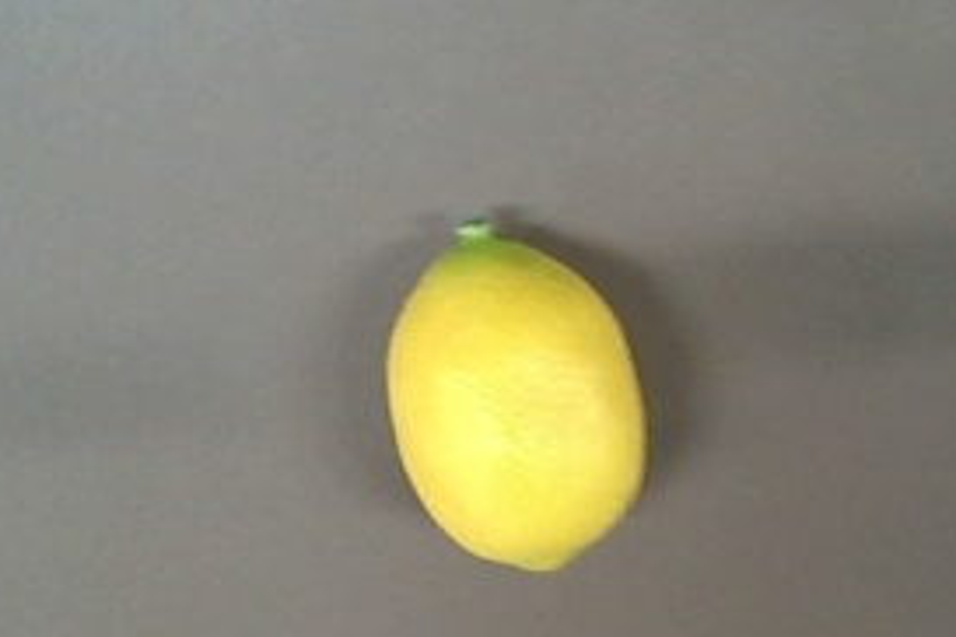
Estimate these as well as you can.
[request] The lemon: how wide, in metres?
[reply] 0.077 m
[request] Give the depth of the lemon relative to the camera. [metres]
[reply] 0.333 m
